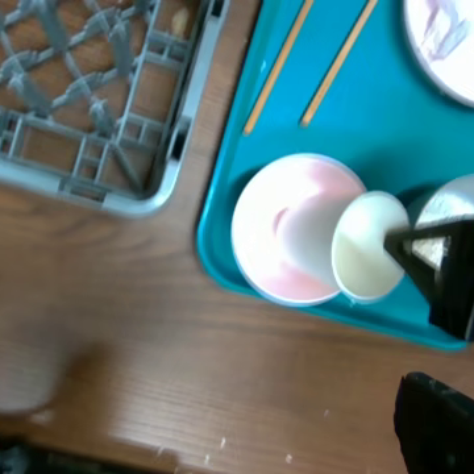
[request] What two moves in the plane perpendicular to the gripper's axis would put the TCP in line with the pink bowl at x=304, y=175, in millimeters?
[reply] right 91, then down 36
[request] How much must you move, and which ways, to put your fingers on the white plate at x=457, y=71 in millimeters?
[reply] right 243, then up 38, then forward 349
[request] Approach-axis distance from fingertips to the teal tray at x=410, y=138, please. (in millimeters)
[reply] 328
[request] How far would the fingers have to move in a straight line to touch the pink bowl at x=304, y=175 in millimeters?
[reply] 284
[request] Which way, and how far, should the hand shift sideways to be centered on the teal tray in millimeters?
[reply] right 202
